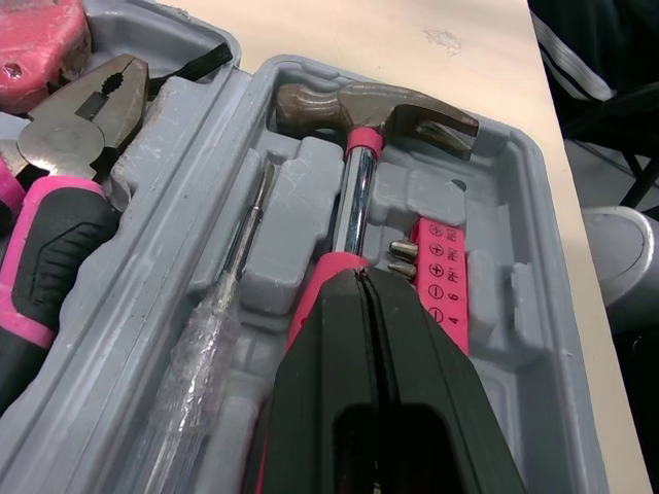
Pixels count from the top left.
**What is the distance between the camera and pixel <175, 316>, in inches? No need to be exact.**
4 in

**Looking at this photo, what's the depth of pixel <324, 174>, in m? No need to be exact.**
0.13 m

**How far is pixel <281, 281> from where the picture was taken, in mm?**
108 mm

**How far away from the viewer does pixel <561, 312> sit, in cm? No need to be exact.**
12 cm

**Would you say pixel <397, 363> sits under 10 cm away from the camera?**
yes

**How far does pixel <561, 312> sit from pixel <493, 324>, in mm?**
23 mm

